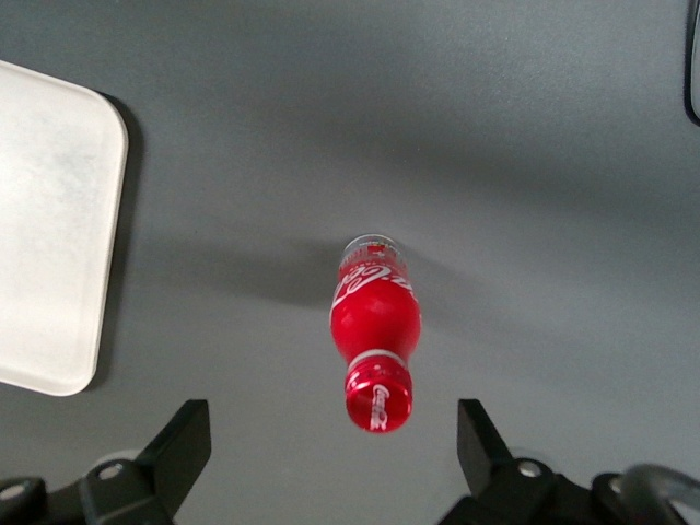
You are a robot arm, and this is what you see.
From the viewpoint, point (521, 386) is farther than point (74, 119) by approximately 5.8cm.
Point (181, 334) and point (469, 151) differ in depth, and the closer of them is point (469, 151).
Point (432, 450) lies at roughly 38.3cm from the camera.
